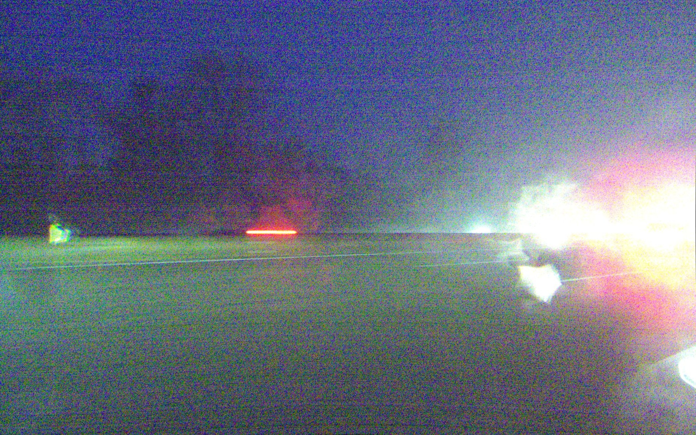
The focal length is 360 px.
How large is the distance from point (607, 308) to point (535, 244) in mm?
17238

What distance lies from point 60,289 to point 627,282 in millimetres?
12597

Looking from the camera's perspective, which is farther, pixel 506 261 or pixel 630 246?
pixel 630 246

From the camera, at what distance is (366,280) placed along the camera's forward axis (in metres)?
8.54

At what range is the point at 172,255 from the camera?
40.4ft

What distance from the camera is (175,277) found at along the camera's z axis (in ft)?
27.9

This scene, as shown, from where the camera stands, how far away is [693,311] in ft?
20.2

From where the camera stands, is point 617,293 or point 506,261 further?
point 506,261

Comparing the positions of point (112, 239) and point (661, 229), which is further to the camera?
point (661, 229)

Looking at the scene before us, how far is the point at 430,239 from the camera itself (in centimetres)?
1867

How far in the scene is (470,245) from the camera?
64.5 ft

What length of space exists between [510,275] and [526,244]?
14054 mm

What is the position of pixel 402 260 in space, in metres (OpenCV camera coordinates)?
(1.78, 1.34, 12.31)

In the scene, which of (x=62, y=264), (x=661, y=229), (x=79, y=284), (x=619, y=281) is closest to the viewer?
(x=79, y=284)

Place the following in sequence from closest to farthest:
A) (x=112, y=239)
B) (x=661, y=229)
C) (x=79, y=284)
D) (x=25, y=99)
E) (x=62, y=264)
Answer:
(x=25, y=99)
(x=79, y=284)
(x=62, y=264)
(x=112, y=239)
(x=661, y=229)

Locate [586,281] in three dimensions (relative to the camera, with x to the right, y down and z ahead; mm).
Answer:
(5899, 1470, 8914)

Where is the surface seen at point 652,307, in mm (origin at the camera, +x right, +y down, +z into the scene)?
(5394, 1493, 6371)

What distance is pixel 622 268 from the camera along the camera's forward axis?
1155 cm

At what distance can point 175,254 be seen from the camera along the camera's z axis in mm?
12401

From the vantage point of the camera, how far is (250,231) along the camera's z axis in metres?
16.8

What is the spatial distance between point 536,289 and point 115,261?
1182 centimetres

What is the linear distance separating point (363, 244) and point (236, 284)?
9.32 metres

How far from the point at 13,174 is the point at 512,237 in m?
50.9
